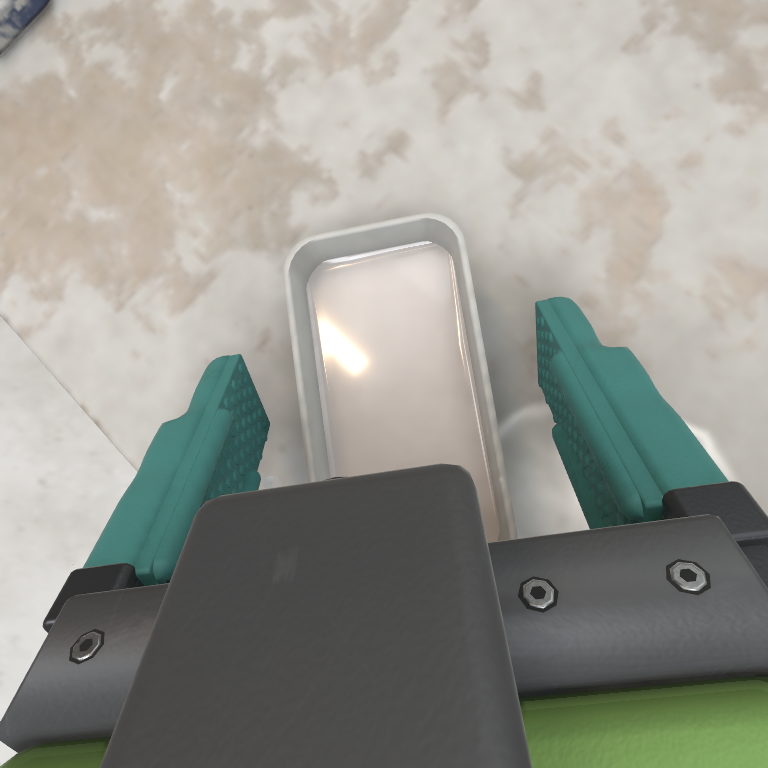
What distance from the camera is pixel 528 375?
0.591 feet

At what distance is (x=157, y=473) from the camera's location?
11.5 cm

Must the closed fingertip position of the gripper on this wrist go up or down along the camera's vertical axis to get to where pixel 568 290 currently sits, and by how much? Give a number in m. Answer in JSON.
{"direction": "up", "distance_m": 0.027}

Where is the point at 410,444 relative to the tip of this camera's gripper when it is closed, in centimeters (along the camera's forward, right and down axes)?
(-0.2, 0.5, 2.3)

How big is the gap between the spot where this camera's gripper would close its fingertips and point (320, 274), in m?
0.039

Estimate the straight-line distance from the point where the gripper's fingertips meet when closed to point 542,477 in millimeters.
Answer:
64

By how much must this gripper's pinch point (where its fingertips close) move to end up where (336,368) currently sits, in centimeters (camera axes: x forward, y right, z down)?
(0.4, -1.7, 0.0)

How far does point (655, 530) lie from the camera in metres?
0.069

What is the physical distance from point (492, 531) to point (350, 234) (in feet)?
0.314

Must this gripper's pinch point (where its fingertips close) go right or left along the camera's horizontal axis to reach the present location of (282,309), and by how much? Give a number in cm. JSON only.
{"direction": "left", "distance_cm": 4.1}

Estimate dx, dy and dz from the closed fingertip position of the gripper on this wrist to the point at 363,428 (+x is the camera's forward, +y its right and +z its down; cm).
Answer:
(0.1, -0.9, 1.9)

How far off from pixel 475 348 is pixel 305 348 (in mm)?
50

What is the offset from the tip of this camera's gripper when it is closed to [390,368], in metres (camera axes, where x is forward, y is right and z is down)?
(0.002, -0.001, 0.000)

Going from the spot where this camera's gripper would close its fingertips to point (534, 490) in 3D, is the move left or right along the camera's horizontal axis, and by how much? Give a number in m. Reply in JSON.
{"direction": "right", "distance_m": 0.048}

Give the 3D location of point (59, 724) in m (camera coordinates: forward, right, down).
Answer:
(0.063, -0.039, 0.041)

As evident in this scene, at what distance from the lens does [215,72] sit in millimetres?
212

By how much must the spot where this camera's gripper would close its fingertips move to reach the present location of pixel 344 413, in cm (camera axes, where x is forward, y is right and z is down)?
(0.2, -1.5, 1.4)

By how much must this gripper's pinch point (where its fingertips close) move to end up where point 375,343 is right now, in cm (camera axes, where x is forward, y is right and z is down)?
(0.3, -0.5, -0.7)

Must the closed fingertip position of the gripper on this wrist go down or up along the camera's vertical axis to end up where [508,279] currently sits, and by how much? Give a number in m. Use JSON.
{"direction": "up", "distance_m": 0.032}

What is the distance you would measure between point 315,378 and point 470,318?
5.0 cm
